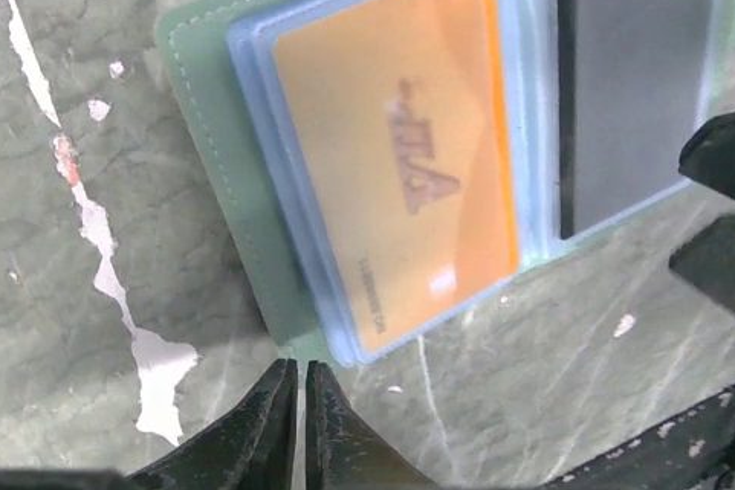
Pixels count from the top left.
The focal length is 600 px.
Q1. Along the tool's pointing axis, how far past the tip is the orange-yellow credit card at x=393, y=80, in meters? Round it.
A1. 0.04 m

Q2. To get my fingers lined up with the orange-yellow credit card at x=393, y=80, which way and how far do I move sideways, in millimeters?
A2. 13 mm to the right

